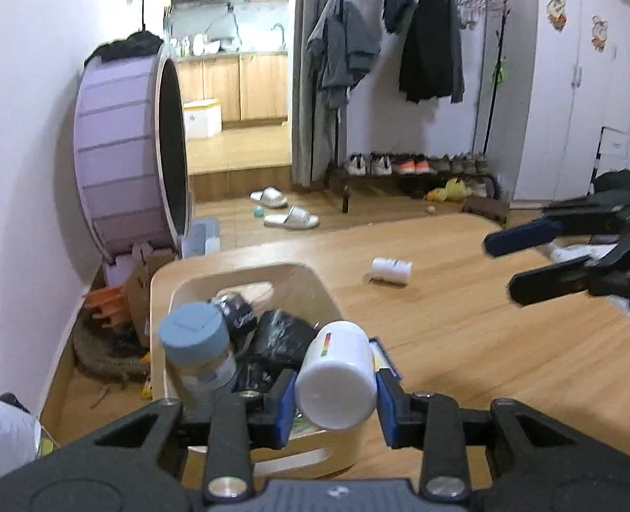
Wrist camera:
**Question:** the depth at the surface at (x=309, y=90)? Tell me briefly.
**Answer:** About 1.82 m from the camera.

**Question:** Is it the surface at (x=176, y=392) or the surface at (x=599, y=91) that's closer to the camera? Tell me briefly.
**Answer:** The surface at (x=176, y=392), by the look of it.

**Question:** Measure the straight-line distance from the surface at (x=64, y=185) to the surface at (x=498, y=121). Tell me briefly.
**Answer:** Looks like 2.20 m.

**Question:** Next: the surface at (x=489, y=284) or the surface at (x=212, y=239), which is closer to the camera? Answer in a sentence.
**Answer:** The surface at (x=489, y=284) is the nearer one.

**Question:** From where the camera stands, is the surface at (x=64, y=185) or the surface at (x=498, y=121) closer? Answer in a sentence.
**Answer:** The closer one is the surface at (x=64, y=185).

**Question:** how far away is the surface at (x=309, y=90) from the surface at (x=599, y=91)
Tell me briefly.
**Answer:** Looks like 1.83 m.

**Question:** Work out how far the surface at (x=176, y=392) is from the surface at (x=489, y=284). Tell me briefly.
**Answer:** ~0.38 m

